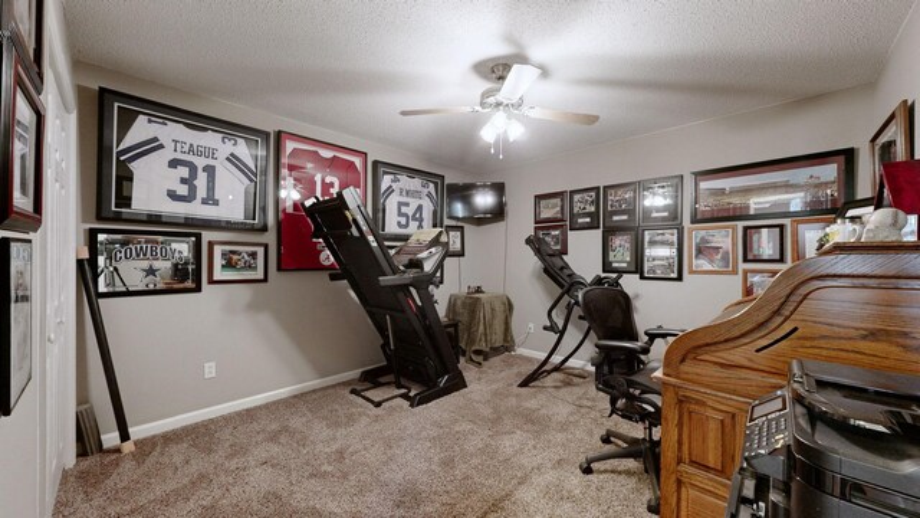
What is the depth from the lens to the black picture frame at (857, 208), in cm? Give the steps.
Edges: (836, 212), (873, 206)
Actual size parallel to the image plane ~ 22.3 cm
Size in pixels = sqrt((873 - 836)**2 + (212 - 206)**2) = 37 px
Focal length ~ 360 px
Depth = focal length * actual size / size in pixels = 360 * 22.3 / 37 = 217.0 cm
